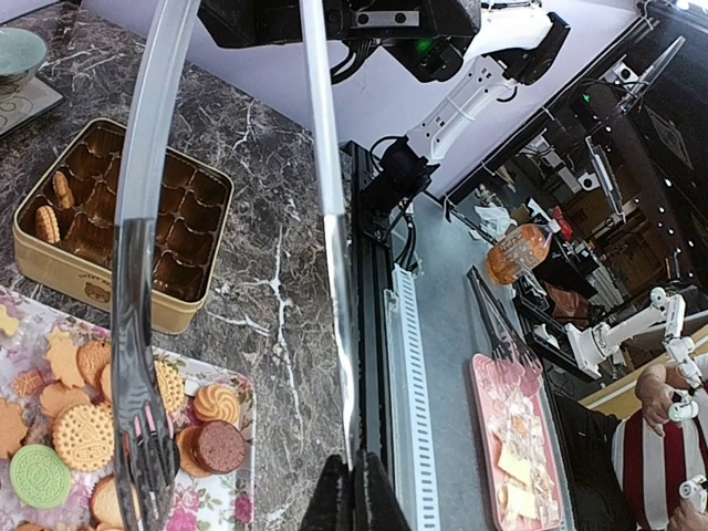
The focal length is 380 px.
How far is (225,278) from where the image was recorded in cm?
39.7

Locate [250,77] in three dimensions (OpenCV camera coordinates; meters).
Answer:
(-0.183, -0.367, 0.661)

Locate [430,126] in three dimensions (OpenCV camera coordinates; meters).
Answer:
(0.132, -0.215, 0.547)

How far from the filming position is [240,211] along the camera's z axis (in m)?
0.473

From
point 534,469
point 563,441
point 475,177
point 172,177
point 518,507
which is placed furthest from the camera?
point 475,177

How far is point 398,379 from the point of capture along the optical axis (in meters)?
0.469

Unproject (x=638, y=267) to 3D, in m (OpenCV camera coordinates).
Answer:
(3.931, 0.001, 4.027)

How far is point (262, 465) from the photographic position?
30.0 centimetres

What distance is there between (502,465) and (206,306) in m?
0.463

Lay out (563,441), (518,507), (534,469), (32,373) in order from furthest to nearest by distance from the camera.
(563,441), (534,469), (518,507), (32,373)

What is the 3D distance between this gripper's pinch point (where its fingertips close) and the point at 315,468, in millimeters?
277

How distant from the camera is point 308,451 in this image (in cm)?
33.6

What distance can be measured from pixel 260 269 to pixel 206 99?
34.3 cm

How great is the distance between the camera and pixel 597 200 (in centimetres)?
429.0

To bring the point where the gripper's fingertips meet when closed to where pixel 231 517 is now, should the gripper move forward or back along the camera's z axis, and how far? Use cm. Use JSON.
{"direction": "forward", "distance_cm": 15.8}

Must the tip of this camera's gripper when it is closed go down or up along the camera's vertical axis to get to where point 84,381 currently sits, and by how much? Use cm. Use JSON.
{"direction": "down", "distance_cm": 3.2}

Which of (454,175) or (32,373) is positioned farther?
(454,175)

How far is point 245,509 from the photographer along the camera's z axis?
254 mm

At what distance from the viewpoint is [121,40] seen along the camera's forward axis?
0.519 m

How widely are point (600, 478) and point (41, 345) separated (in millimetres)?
1058

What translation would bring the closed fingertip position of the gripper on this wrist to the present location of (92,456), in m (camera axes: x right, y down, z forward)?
(-0.171, 0.073, 0.101)

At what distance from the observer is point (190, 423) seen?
27.9cm

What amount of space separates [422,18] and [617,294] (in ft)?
14.934

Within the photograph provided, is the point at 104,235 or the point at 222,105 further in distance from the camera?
the point at 222,105

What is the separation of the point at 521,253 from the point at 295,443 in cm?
69.4

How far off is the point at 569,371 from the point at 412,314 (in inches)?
25.16

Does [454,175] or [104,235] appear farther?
[454,175]
